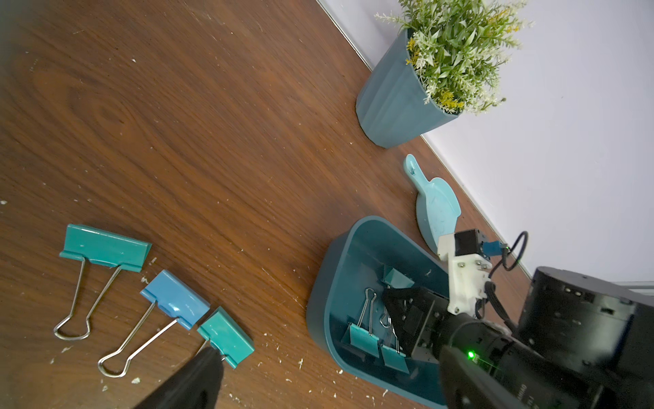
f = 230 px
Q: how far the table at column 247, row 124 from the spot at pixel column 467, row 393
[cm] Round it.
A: Around 30 centimeters.
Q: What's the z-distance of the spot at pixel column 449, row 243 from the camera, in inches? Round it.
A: Around 11 inches.
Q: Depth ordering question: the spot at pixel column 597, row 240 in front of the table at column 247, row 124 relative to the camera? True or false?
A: False.
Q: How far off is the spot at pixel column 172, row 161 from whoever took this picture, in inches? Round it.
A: Around 9 inches.
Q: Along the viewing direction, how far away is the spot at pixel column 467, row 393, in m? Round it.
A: Around 0.07 meters.
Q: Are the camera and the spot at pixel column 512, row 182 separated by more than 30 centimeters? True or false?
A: True.
